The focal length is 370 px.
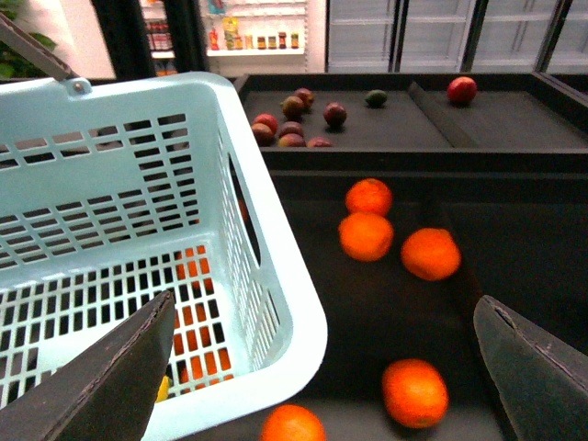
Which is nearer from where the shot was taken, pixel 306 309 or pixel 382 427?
pixel 306 309

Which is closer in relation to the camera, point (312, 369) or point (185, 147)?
point (312, 369)

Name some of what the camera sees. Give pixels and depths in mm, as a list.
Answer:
- tangerine (415, 390): 429 mm

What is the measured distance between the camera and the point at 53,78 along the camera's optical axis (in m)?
0.291

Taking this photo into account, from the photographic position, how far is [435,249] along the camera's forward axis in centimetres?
61.4

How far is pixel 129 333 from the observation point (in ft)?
0.259

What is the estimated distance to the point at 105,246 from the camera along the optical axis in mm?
407

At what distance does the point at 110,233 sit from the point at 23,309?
0.116 m

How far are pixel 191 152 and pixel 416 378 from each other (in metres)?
0.367

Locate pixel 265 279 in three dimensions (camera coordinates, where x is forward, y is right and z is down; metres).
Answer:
(0.240, -0.019, 0.036)

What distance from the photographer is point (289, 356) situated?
17.4 centimetres

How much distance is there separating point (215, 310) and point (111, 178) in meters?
0.169

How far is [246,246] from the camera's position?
28.6cm

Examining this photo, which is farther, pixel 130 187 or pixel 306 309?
pixel 130 187

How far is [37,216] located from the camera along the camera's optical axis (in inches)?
14.18

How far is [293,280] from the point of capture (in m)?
0.204

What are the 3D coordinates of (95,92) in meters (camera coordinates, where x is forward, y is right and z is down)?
(0.306, -0.168, -0.112)
